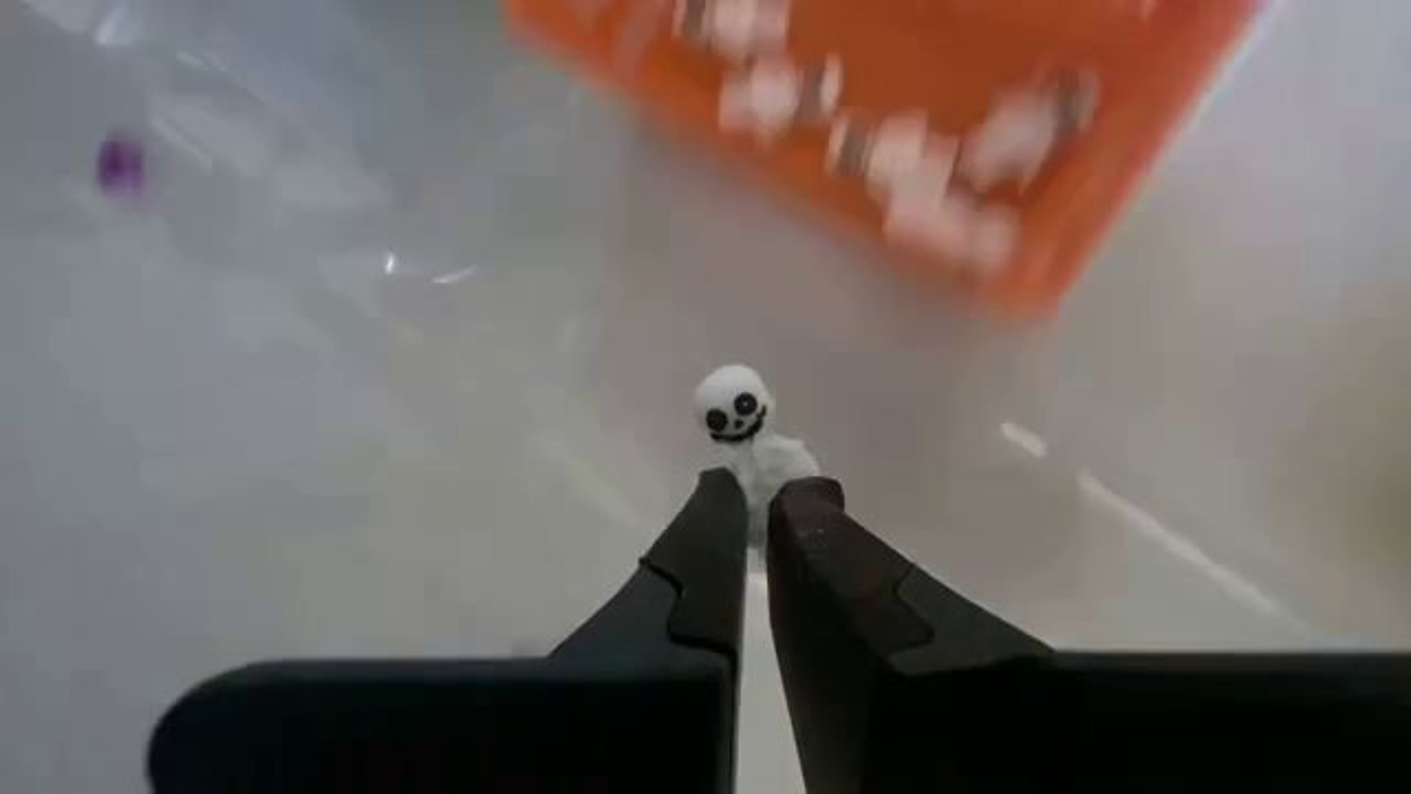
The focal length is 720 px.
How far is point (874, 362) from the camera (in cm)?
20.8
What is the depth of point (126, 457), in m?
0.28
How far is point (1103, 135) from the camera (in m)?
0.18
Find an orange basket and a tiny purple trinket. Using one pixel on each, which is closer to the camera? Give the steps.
Orange basket: pixel (962, 122), depth ≈ 20.2 cm
Tiny purple trinket: pixel (120, 155), depth ≈ 28.8 cm
Depths: 20.2 < 28.8
Closer: orange basket
